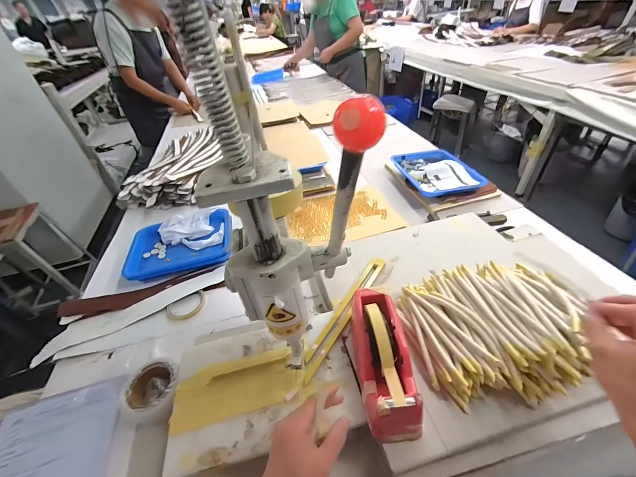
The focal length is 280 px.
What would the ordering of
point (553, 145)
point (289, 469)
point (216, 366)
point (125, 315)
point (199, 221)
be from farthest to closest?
point (553, 145) > point (199, 221) > point (125, 315) > point (216, 366) > point (289, 469)

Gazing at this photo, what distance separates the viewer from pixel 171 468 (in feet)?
1.27

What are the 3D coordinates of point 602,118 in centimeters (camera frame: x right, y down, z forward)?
(142.3, -60.2, 140.7)

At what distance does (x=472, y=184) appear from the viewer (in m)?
0.85

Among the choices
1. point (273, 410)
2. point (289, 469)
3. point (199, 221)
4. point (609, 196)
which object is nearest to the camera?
point (289, 469)

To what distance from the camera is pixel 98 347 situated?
0.60 metres

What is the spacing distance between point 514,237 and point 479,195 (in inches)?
8.89

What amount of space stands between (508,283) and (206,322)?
608 mm

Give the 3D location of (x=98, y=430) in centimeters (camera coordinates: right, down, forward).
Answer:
(-37.9, 33.1, 48.5)

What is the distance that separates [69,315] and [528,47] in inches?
119.24

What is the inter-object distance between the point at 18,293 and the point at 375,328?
1891 mm

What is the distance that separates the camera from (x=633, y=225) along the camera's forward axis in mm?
1490

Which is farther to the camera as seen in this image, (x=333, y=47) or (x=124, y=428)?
(x=333, y=47)

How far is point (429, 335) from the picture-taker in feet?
1.51

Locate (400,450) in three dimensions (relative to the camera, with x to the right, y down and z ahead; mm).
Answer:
(113, 290, 384)

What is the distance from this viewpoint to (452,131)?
97.58 inches

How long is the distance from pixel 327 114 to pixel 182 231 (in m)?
1.04

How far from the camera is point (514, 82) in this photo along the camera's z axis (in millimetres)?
1662

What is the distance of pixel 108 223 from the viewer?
1.85 meters

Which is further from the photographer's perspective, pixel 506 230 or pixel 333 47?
pixel 333 47

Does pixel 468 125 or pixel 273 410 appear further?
pixel 468 125

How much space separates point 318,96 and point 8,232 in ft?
5.58

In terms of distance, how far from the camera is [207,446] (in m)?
0.40
